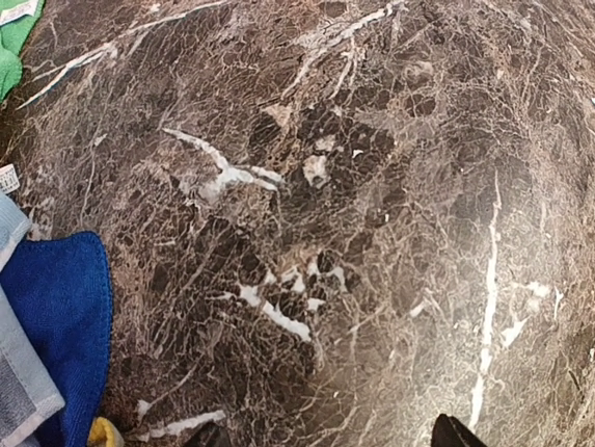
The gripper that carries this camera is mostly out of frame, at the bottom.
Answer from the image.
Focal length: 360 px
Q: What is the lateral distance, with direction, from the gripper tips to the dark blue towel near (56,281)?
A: left by 137 millimetres
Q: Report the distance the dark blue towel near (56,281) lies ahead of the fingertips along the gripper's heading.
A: 62 millimetres
